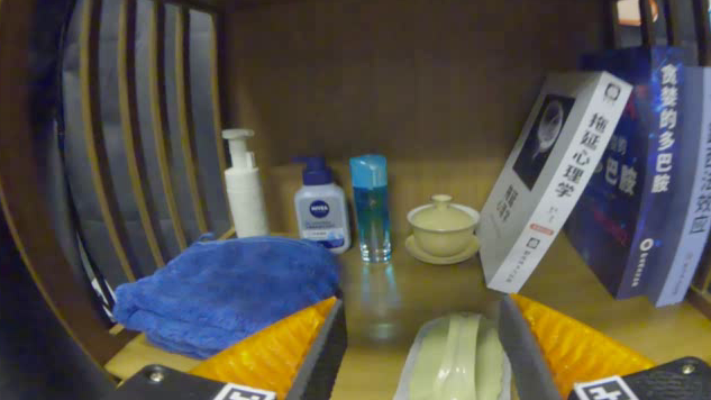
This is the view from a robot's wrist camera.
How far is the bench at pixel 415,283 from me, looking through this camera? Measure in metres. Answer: Roughly 0.378 metres.
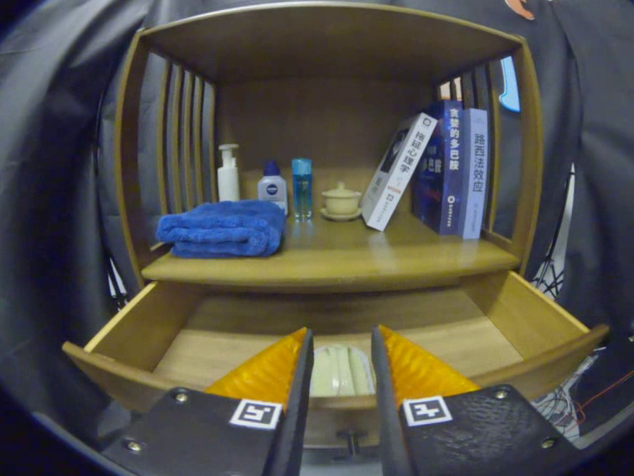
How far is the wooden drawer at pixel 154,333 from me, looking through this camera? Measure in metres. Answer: Roughly 0.304 metres.
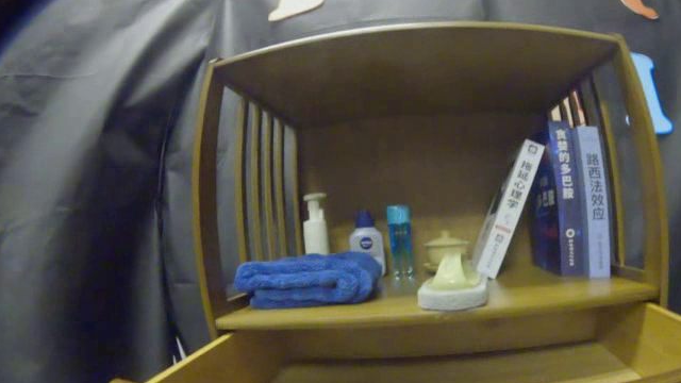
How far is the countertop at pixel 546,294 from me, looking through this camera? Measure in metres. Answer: Roughly 0.324 metres.
